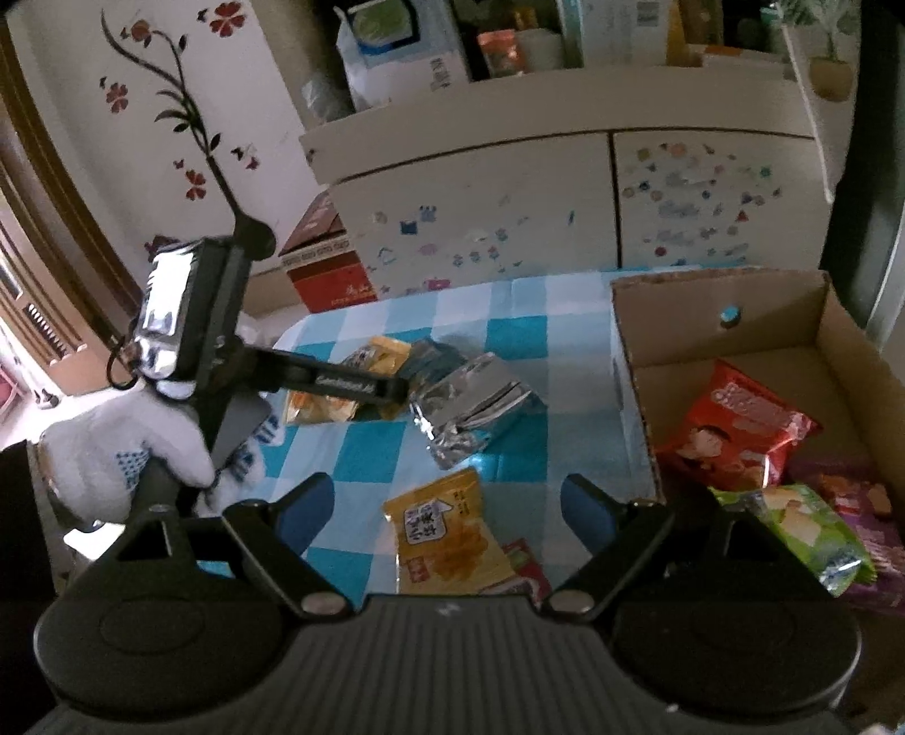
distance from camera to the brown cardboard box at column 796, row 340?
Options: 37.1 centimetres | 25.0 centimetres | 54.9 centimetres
25.0 centimetres
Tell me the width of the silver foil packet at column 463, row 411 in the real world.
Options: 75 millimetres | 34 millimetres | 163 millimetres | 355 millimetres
75 millimetres
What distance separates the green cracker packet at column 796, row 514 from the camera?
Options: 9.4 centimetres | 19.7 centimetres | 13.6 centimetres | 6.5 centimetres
13.6 centimetres
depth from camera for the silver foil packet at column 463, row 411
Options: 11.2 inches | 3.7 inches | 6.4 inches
11.2 inches
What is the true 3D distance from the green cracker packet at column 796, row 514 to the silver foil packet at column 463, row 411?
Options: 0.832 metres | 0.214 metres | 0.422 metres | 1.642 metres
0.214 metres
